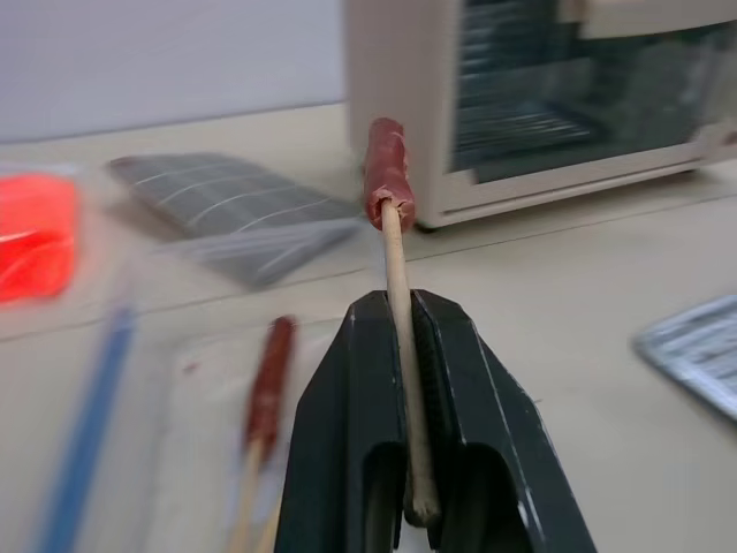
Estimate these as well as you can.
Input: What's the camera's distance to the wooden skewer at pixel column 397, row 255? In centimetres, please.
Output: 10.3 cm
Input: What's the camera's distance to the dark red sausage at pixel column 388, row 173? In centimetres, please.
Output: 13.6 cm
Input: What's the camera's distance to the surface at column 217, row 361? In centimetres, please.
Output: 25.9 cm
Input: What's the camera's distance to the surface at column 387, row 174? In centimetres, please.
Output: 13.5 cm
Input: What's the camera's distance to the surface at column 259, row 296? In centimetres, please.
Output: 30.0 cm
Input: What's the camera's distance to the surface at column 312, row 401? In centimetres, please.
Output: 6.6 cm
